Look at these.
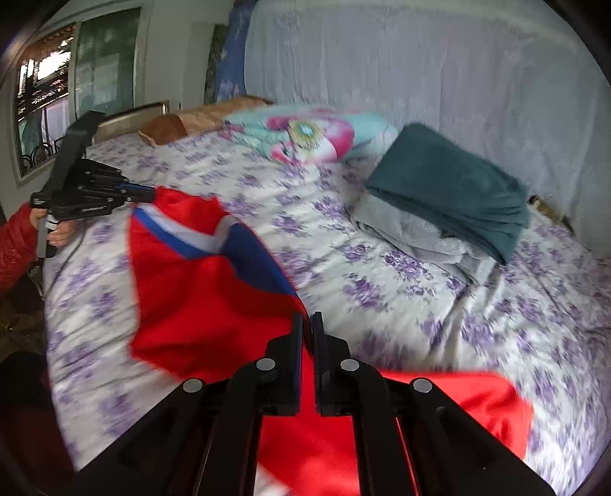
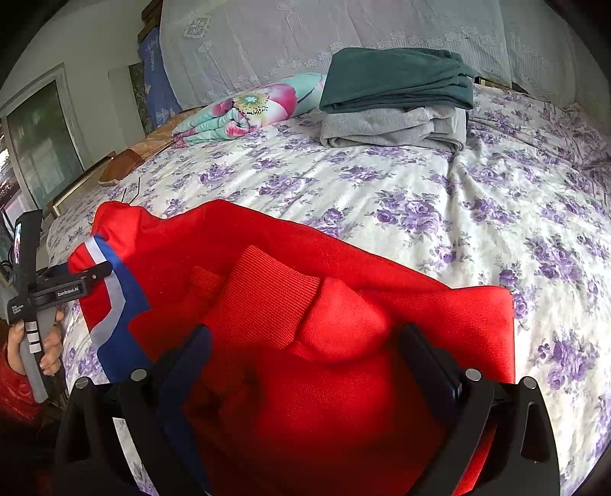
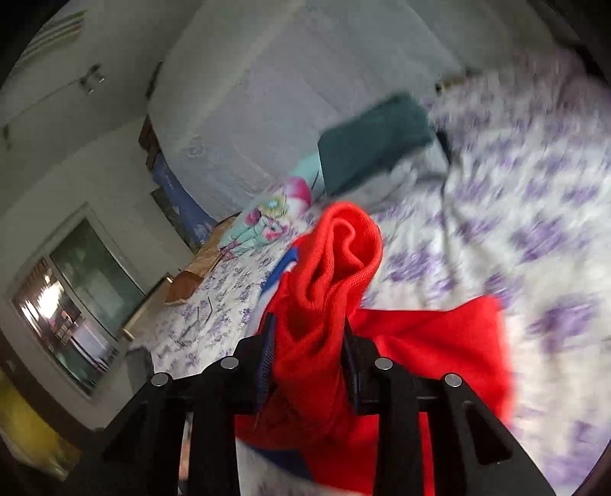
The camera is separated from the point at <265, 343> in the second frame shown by 106mm.
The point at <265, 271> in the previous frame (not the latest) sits 121mm from the camera.
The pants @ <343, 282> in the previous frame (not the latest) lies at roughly 118mm from the camera.
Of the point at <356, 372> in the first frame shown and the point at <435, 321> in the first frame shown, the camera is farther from the point at <435, 321> in the first frame shown.
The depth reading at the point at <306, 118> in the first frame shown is 518mm.
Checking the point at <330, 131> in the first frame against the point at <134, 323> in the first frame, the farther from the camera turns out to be the point at <330, 131> in the first frame.
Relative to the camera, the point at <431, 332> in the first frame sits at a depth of 231mm.
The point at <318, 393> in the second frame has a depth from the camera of 86mm.
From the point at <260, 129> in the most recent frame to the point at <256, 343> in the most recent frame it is 995mm.
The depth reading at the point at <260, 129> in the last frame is 878mm.
